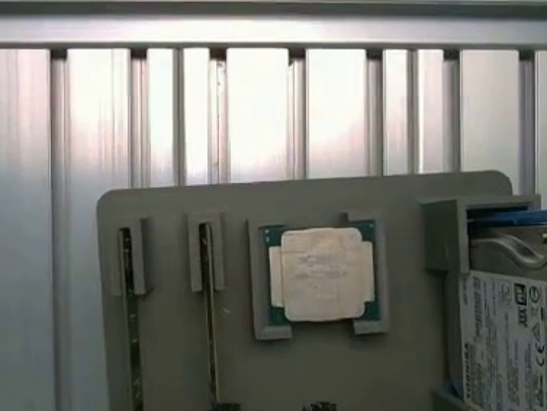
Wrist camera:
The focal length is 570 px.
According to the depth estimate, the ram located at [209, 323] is 26.2cm from the camera.
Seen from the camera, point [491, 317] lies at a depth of 23.7cm.
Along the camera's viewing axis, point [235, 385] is 27.4cm out.
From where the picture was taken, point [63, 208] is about 28.0cm away.
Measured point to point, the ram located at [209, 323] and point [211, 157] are 8.3cm apart.
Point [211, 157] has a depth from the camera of 28.9cm.
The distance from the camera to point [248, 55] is 29.4cm.
